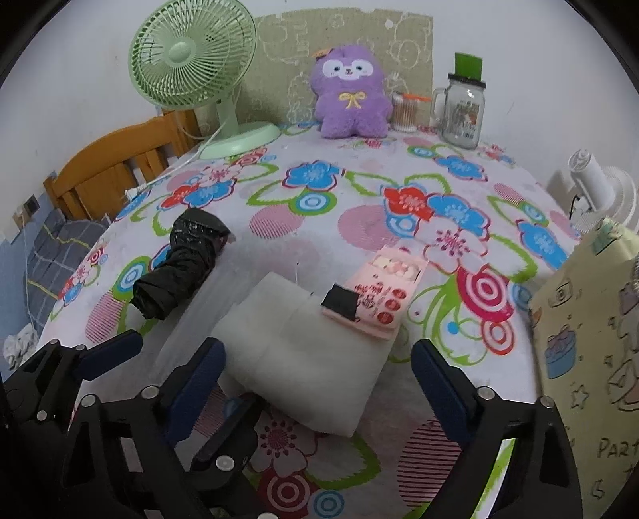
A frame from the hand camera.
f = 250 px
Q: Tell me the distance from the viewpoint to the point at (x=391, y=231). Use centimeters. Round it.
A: 20 centimeters
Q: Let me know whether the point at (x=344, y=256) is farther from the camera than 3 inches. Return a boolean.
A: True
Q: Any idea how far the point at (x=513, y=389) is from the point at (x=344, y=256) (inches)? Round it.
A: 6 inches
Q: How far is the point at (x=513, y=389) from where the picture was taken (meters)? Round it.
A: 0.10 meters
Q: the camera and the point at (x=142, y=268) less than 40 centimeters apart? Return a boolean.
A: True
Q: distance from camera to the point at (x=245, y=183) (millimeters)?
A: 289 millimeters
